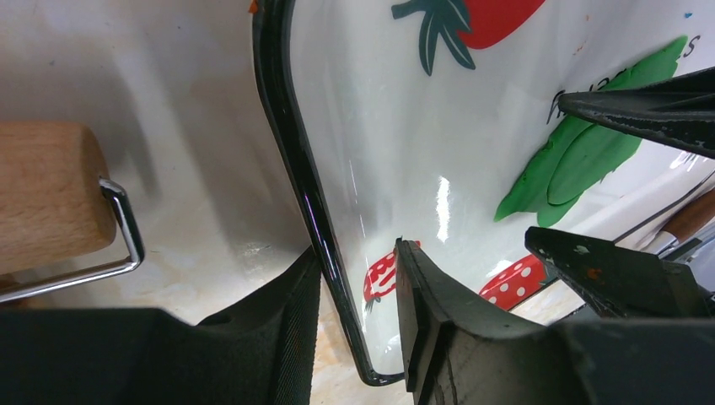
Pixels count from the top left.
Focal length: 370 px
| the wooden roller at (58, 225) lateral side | left |
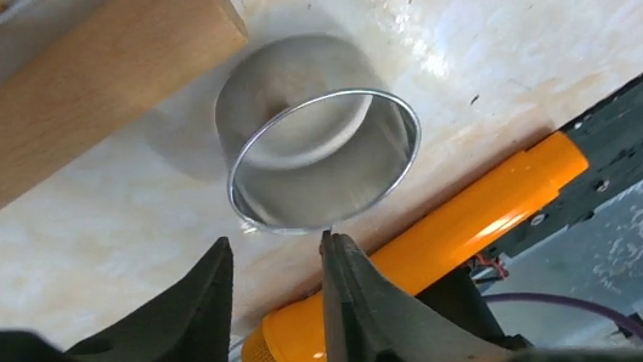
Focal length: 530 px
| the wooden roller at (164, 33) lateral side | left |
